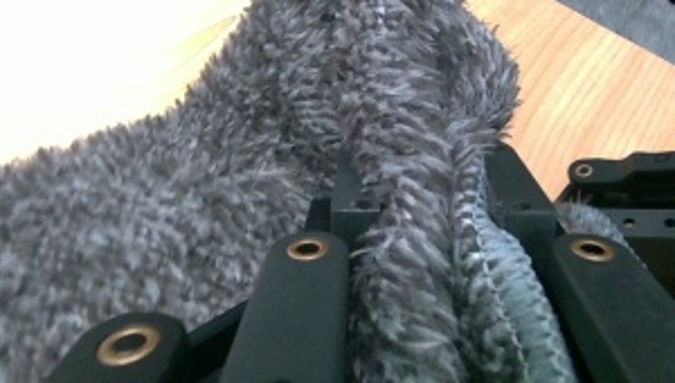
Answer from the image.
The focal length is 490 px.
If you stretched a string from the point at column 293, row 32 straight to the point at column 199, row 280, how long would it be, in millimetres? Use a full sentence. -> The Euclidean distance from the point at column 293, row 32 to the point at column 199, row 280 measures 77 mm.
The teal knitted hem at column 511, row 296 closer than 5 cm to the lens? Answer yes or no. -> No.
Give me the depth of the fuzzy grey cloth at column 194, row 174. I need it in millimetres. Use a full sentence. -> From the viewpoint of this photo, the fuzzy grey cloth at column 194, row 174 is 169 mm away.
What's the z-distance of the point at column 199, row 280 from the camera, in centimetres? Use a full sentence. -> Measured from the camera, the point at column 199, row 280 is 14.3 cm away.
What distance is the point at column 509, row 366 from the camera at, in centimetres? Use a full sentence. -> The distance between the lens and the point at column 509, row 366 is 6.3 cm.
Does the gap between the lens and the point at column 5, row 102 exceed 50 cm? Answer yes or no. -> No.
